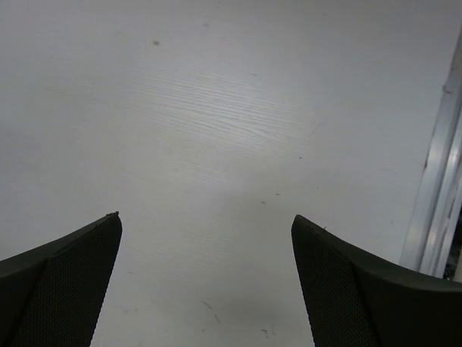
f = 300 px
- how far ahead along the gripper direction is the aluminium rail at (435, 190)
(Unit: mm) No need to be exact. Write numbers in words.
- one hundred sixty-seven millimetres
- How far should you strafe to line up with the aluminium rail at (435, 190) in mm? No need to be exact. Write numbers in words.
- right by two hundred ninety-six millimetres
